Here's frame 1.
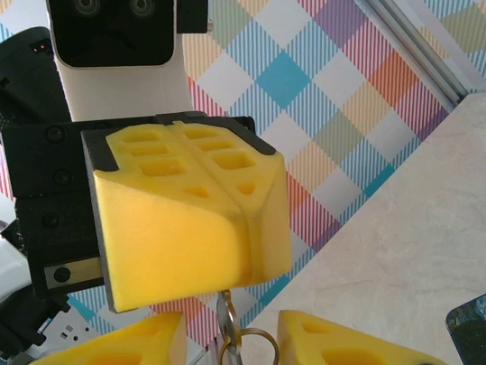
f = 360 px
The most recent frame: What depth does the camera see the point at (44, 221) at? 0.125 metres.
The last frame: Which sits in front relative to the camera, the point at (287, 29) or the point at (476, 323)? The point at (476, 323).
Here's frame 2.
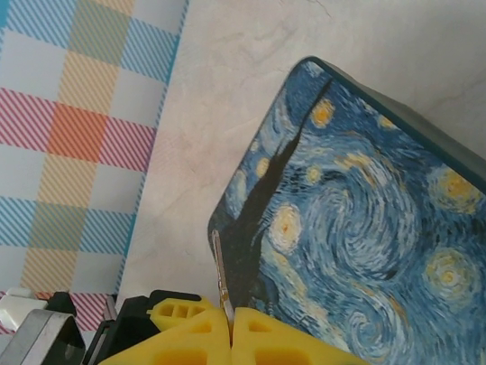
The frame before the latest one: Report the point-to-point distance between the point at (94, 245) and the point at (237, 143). 0.073 metres.
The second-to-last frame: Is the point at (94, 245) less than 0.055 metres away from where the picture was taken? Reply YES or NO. NO.
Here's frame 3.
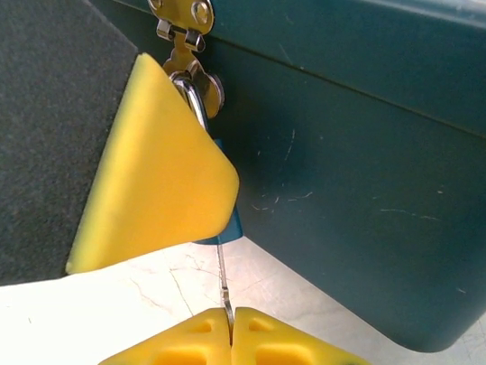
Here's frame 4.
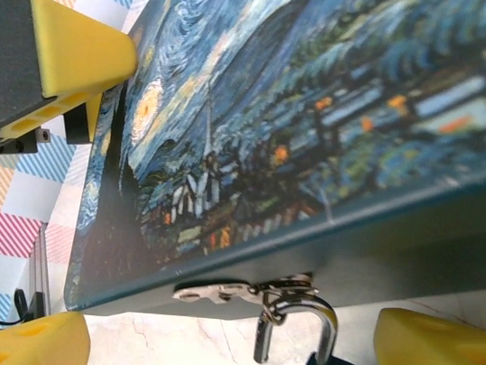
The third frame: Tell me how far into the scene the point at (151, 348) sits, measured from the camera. 0.069 metres.
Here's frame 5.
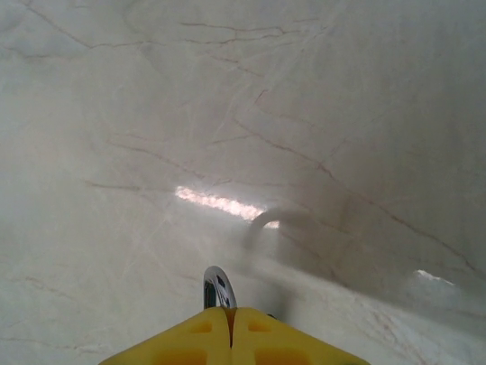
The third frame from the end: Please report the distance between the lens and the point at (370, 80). 0.061 metres.
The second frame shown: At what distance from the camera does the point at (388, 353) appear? 0.115 metres.
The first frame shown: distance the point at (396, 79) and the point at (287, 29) 0.268 metres.
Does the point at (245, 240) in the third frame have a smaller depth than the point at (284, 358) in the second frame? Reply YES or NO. NO.
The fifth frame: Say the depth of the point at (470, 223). 0.088 metres.
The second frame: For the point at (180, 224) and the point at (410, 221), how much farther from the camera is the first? 0.342 metres.
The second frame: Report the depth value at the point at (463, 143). 0.183 metres.
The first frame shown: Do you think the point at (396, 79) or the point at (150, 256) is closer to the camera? The point at (150, 256).
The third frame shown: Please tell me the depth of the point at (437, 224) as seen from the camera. 0.068 metres.
